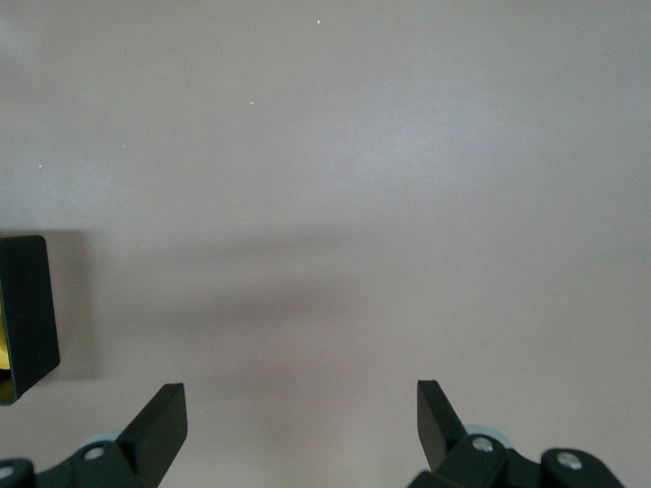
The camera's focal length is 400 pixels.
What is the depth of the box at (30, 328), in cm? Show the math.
Physical size ≈ 23.2 cm
Edge pixels: (30, 235), (30, 388)
Size in pixels = 388 − 235 = 153 px
Depth = focal length × physical size ÷ size in pixels = 400 × 23.2 ÷ 153 = 60.7 cm
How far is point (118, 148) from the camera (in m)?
0.598
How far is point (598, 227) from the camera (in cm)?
58.4
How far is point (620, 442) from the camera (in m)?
0.636
